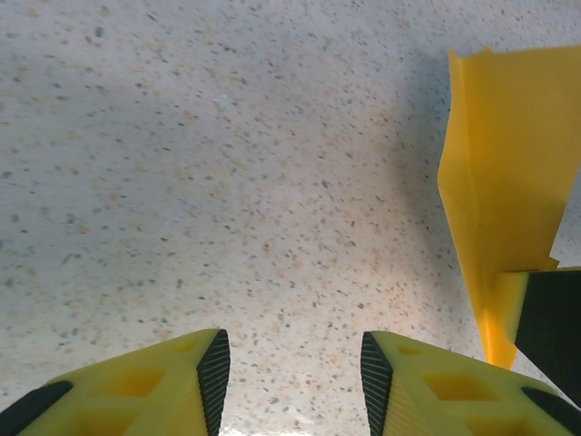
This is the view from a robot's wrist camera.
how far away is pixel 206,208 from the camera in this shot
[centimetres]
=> About 17.7 cm.
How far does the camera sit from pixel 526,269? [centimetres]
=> About 18.5 cm.
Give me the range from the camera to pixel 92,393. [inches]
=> About 2.4 in.
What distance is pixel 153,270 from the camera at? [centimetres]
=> About 16.4 cm.
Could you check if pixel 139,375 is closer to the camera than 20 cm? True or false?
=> True.
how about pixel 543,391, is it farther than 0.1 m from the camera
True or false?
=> False.
